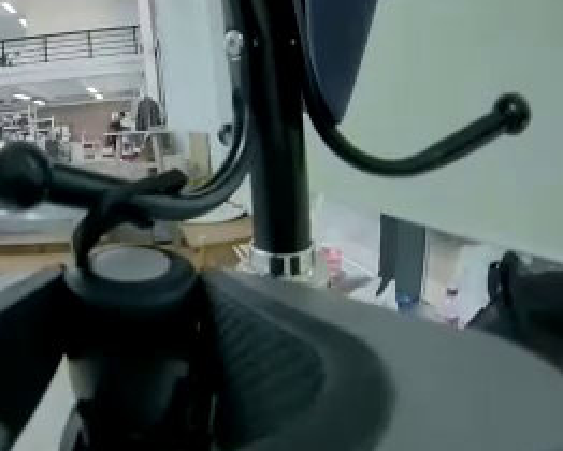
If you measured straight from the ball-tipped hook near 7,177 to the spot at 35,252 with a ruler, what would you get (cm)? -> 283 centimeters
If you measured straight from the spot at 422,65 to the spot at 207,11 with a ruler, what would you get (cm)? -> 130 centimeters
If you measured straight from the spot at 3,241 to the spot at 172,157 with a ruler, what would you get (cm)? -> 174 centimeters
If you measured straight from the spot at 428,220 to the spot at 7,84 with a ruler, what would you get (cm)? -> 408 centimeters
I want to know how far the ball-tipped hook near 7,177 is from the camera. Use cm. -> 8 centimeters
